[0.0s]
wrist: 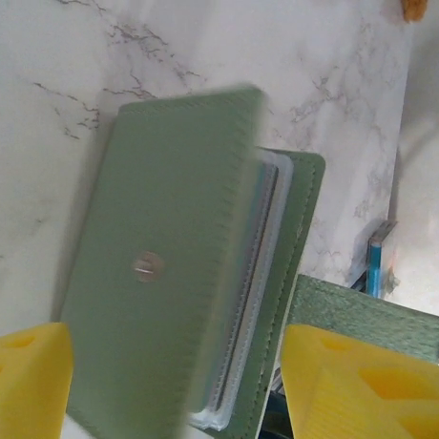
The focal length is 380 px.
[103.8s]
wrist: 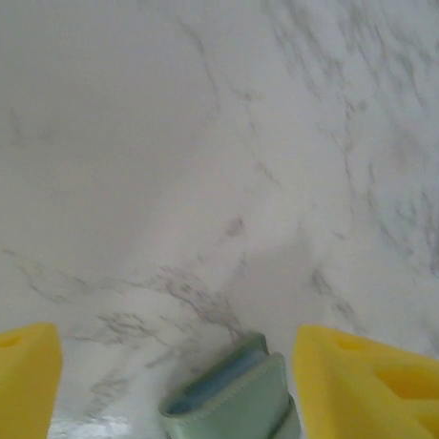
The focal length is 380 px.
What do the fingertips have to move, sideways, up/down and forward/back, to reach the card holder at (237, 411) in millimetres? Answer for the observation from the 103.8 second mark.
30 mm right, 96 mm down, 47 mm forward
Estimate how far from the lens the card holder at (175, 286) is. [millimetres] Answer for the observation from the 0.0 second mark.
111 mm
